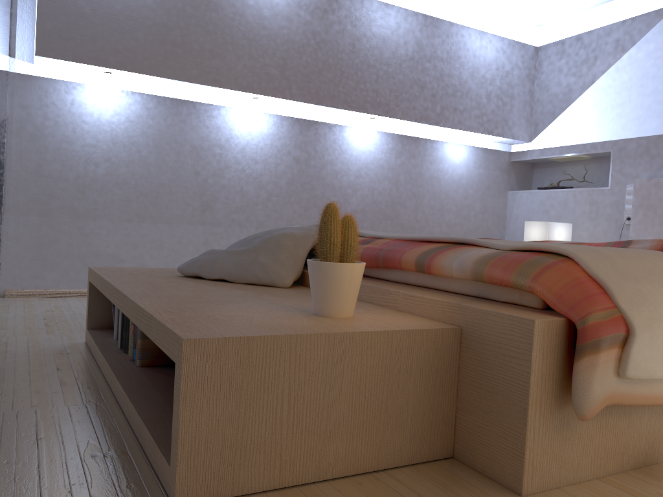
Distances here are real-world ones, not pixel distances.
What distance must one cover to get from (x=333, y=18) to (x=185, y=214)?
1.72 m

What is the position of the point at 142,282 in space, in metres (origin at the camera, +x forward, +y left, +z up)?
(1.86, 0.61, -0.11)

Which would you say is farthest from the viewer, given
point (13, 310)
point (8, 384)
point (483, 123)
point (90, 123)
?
point (483, 123)

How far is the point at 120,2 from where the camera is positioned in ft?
11.0

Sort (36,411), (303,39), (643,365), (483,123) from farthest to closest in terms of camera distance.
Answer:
1. (483,123)
2. (303,39)
3. (36,411)
4. (643,365)

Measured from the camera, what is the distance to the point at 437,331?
4.23ft

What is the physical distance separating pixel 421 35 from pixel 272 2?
4.07ft

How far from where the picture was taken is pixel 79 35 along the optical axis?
327cm

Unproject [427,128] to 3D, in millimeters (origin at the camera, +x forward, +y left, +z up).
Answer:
(4657, -775, 974)

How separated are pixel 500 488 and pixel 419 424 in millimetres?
208

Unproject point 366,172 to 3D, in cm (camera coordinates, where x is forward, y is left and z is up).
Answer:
(451, -28, 60)

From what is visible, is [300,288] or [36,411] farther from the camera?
[300,288]

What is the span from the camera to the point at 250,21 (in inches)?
148

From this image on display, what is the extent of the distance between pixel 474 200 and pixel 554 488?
4.05m

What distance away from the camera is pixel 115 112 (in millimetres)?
3595

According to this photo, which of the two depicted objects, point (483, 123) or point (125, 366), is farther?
point (483, 123)

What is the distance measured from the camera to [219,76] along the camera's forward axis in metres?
3.67

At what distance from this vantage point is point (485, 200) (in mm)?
5125

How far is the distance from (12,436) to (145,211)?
2.54 metres

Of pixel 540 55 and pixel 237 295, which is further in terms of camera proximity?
pixel 540 55

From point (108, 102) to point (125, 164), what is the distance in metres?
0.39

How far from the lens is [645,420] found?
4.38ft

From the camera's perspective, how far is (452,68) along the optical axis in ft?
15.0
